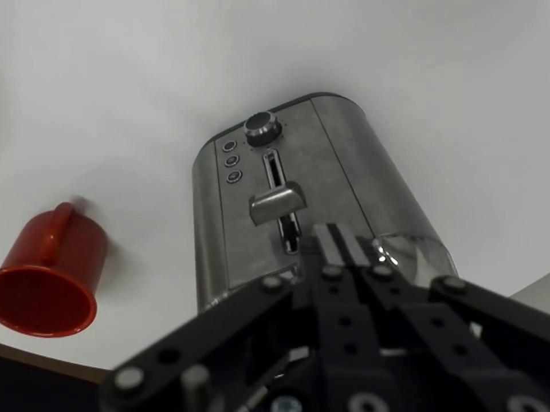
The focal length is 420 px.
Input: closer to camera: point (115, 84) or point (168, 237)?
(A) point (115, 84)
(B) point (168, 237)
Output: A
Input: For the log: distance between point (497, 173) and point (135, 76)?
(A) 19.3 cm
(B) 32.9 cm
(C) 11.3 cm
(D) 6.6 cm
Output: B
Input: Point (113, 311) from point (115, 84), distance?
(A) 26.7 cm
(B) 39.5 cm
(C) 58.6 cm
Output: A
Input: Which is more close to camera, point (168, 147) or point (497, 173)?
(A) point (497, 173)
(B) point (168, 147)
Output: B
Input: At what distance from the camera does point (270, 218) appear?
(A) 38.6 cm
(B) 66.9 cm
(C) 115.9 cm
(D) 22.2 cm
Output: D
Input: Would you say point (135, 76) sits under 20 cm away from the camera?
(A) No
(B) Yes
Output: A
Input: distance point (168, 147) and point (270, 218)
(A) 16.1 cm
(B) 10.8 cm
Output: A
